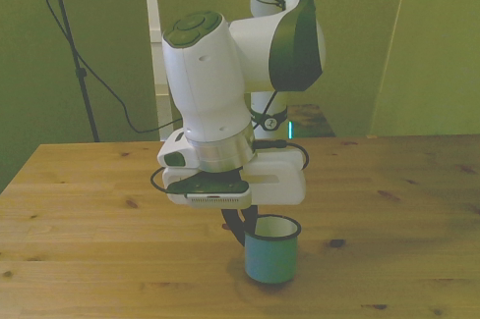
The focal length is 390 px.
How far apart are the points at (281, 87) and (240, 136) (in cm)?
8.6
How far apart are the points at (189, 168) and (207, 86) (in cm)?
13.4
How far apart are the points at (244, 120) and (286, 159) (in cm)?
7.4
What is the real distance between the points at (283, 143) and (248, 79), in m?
0.092
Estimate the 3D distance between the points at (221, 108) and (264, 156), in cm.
9.6
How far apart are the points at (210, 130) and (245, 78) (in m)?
0.088
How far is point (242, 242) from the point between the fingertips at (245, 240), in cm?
1.3
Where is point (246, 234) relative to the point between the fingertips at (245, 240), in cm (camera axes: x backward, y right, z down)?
2.6, -0.1, -1.5
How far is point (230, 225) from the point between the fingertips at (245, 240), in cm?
4.8
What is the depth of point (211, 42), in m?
0.407
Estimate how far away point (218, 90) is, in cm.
42.7
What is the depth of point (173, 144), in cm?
51.8
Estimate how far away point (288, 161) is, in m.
0.486
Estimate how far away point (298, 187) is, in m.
0.502
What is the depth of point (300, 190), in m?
0.505
